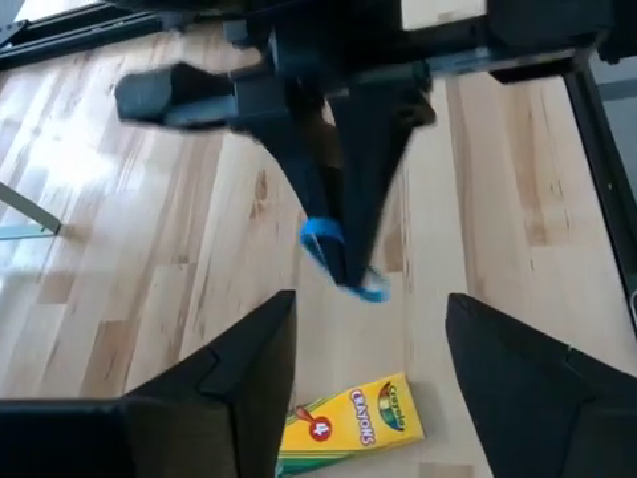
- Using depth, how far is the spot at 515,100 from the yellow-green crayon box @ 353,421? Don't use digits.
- Two hundred ninety millimetres.
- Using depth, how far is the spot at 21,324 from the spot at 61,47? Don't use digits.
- Four hundred twenty-one millimetres.
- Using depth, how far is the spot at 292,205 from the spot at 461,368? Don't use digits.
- Two hundred ninety-five millimetres.
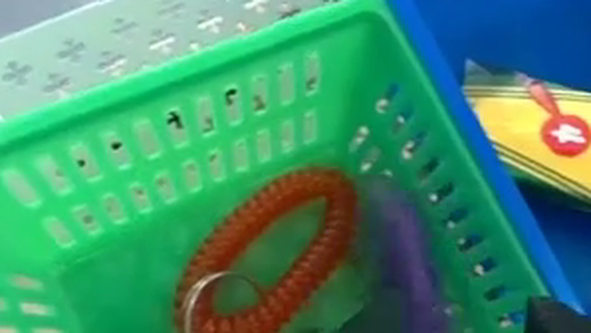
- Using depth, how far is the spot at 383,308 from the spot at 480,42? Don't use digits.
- One hundred forty-three millimetres.
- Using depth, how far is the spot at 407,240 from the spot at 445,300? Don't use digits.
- Twenty millimetres.
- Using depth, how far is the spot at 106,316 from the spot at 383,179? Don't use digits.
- Eighty-four millimetres.
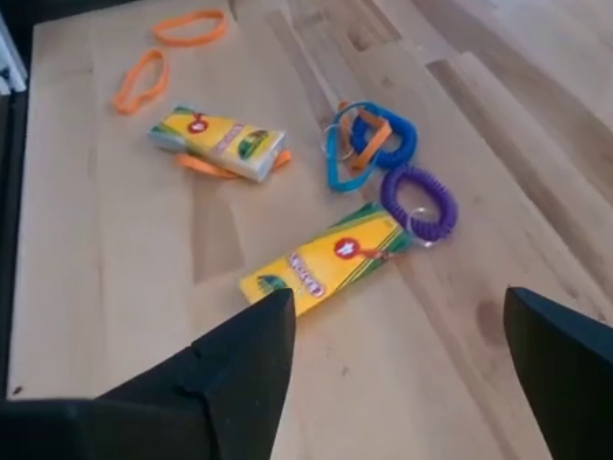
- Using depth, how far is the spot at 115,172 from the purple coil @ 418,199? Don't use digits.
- Two hundred sixteen millimetres.
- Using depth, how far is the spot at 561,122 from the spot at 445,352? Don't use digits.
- One hundred ninety-nine millimetres.
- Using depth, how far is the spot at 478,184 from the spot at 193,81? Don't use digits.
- Two hundred fifty-two millimetres.
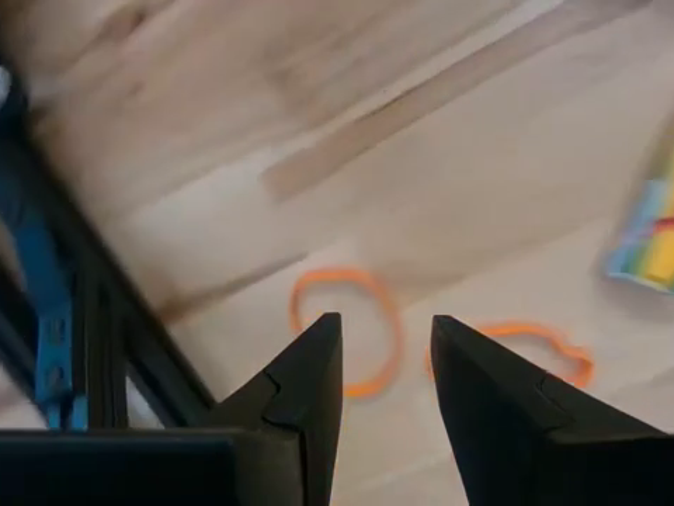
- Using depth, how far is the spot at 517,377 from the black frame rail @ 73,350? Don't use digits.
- One hundred seventy-one millimetres.
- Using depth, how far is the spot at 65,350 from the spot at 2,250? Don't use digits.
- Seventy-one millimetres.
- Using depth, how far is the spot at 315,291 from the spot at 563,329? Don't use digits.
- One hundred twenty-two millimetres.
